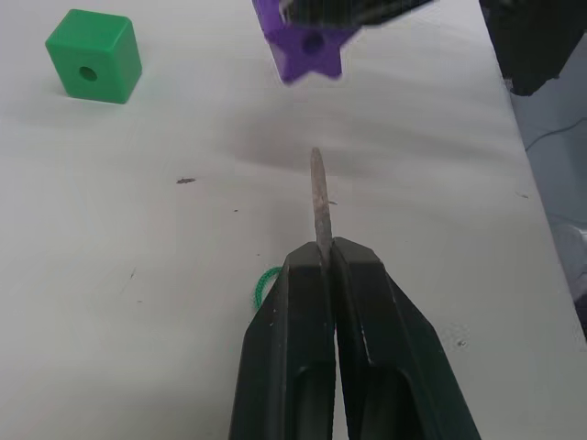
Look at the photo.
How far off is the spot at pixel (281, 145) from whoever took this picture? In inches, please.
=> 6.6 in, roughly.
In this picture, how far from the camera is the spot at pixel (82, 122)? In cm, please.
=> The camera is 16.1 cm from the spot at pixel (82, 122).
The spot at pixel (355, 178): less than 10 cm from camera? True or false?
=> false
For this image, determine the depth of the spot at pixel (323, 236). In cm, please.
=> That's 11.8 cm.
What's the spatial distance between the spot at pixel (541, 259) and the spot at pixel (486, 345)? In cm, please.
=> approx 5.4 cm
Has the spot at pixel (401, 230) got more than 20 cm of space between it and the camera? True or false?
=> false
